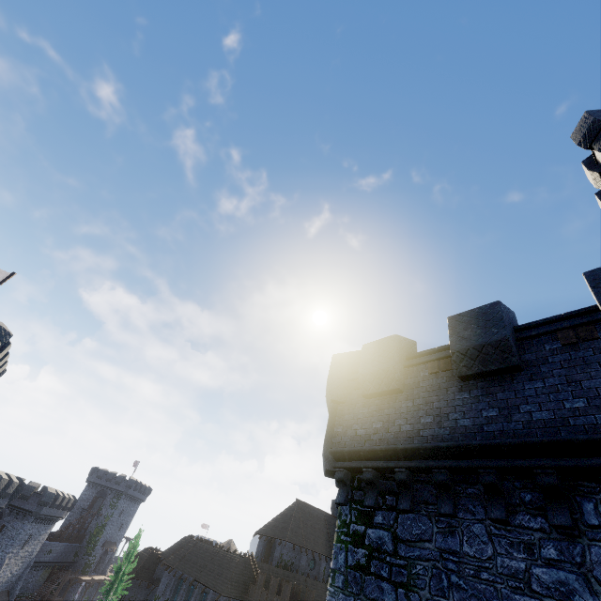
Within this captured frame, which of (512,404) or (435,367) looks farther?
(435,367)

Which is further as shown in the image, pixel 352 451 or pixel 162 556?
pixel 162 556

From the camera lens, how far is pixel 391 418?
27.7ft

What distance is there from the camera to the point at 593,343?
6109mm

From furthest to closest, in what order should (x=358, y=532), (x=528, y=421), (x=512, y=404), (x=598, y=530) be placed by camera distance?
(x=358, y=532) → (x=512, y=404) → (x=528, y=421) → (x=598, y=530)

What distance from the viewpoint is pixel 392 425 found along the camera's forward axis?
27.1 ft

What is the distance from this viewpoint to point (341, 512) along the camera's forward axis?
8.44 m

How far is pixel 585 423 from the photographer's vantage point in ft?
17.9

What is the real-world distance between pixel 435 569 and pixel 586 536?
278 centimetres

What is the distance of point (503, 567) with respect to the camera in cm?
543

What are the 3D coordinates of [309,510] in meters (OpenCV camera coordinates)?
(1.38, 32.54, 46.59)

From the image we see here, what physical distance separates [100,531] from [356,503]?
83.8 meters

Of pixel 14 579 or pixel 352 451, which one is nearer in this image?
pixel 352 451

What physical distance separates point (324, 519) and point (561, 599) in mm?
52249

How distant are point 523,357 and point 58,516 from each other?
234 feet

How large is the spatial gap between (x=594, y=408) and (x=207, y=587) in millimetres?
41928

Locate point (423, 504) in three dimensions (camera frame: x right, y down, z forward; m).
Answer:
(2.87, 4.74, 6.98)

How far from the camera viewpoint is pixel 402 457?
763 centimetres

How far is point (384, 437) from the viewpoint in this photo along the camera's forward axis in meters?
8.23

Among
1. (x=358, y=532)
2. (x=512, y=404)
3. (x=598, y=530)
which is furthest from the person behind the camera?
(x=358, y=532)

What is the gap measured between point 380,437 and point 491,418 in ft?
9.43

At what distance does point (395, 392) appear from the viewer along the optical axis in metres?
8.73

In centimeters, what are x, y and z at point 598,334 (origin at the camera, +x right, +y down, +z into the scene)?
(608, 70, 612)
